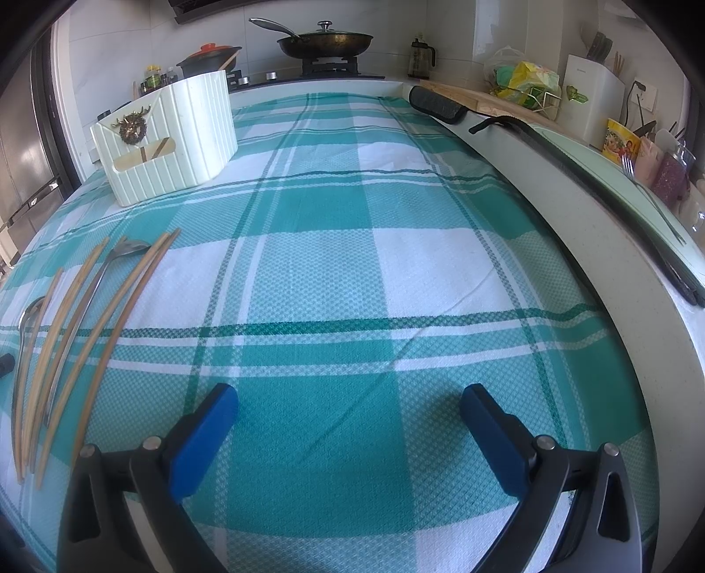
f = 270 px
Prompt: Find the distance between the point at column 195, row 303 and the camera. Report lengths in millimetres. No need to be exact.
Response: roughly 144 mm

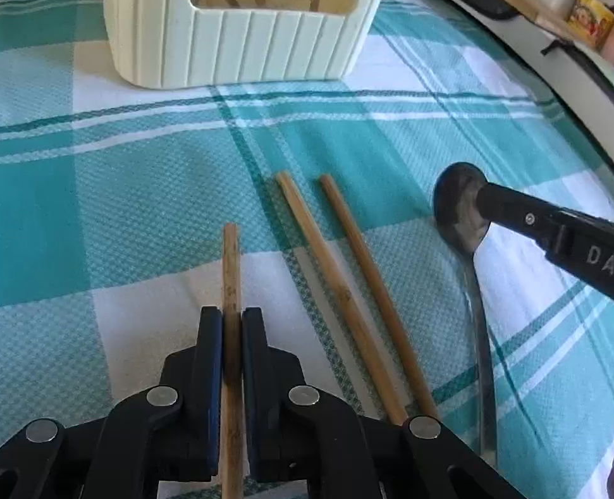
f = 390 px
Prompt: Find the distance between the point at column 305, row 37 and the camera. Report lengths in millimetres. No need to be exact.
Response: roughly 199 mm

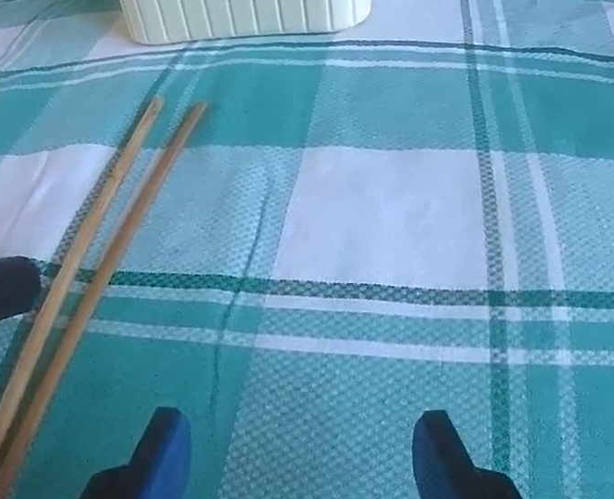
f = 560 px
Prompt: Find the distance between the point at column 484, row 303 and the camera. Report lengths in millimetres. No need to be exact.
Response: roughly 183 mm

